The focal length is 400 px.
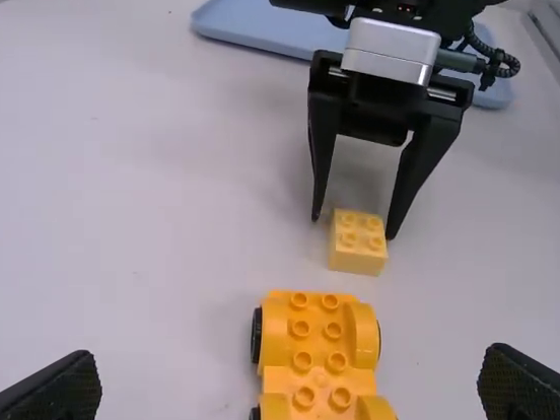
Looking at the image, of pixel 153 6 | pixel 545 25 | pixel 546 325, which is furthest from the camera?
pixel 545 25

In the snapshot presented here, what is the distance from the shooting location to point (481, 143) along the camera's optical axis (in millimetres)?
386

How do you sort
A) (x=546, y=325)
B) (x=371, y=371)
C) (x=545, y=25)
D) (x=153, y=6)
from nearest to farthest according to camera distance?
(x=371, y=371) < (x=546, y=325) < (x=153, y=6) < (x=545, y=25)

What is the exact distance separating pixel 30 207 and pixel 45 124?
0.305ft

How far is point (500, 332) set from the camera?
22.9 centimetres

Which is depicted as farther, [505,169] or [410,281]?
[505,169]

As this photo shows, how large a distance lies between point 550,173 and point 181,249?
1.117 feet

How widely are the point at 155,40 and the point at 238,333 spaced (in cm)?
36.1

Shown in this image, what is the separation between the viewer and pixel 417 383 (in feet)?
0.654

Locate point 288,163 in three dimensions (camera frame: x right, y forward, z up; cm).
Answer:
(0.7, 31.7, 3.6)

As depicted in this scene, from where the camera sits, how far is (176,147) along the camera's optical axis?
12.26 inches

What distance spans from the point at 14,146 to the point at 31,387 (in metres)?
0.269

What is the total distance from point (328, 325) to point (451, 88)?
0.514 feet

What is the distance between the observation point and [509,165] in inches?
14.31

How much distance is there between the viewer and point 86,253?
23.0 centimetres

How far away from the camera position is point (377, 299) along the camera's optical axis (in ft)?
0.769

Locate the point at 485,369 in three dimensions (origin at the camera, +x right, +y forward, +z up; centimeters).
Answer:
(4.9, 9.1, -3.8)

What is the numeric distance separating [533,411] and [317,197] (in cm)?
19.0

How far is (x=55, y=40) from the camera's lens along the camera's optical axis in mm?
410

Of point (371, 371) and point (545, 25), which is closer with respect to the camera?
point (371, 371)

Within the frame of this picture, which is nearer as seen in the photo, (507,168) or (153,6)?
(507,168)

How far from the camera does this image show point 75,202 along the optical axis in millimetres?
256

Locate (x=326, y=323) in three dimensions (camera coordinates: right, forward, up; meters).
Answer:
(0.023, 0.194, -0.056)
